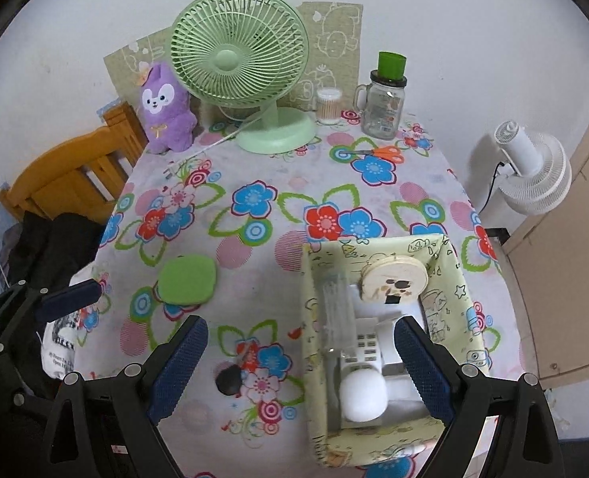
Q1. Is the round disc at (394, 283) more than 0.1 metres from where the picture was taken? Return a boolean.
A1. True

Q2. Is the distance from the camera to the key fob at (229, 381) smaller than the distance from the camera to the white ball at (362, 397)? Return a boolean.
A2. False

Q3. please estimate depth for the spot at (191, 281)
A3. 0.316 metres.

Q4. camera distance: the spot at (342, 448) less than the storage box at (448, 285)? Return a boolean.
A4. True

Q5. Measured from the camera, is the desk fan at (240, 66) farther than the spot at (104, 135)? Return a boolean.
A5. False

